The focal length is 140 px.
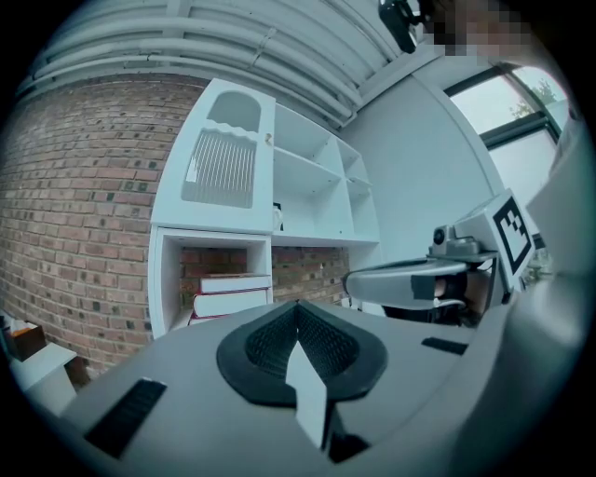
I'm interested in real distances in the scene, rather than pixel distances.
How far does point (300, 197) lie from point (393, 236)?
66.8cm

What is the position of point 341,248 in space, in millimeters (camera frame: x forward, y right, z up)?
(1013, 334, -98)

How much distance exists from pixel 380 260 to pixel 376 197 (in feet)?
1.742

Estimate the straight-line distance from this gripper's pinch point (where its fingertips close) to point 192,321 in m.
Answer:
0.284

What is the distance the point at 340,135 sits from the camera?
143.4 cm

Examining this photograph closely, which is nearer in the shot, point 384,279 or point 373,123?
point 384,279

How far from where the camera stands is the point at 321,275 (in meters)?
0.861

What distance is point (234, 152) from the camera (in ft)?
1.180

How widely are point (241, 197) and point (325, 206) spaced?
506 mm

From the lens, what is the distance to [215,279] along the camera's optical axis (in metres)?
0.268

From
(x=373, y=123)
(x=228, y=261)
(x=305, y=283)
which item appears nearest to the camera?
(x=228, y=261)

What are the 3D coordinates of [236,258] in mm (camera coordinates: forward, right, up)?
(603, -273, -106)

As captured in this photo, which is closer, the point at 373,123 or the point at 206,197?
the point at 206,197

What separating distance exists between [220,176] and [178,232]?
17.6 centimetres

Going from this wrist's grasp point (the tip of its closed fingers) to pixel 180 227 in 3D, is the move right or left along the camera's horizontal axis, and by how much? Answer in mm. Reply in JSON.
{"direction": "left", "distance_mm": 271}

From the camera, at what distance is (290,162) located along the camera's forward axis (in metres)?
0.537

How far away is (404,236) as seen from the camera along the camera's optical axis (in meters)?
0.825

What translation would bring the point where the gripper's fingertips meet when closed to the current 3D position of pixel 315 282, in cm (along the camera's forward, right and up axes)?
(71.3, 10.6, -23.7)

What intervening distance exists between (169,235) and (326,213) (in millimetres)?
674

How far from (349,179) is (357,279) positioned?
0.743m

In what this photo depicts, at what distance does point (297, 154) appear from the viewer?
2.786 feet

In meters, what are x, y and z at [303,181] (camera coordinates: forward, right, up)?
(0.676, 0.034, 0.271)

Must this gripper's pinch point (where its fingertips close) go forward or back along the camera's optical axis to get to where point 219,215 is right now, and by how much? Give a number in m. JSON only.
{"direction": "forward", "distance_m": 0.198}

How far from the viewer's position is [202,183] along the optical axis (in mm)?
301

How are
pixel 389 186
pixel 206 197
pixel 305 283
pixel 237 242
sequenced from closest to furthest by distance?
pixel 206 197 → pixel 237 242 → pixel 305 283 → pixel 389 186

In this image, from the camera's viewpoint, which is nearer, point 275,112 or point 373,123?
point 275,112

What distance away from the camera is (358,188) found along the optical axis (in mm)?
783
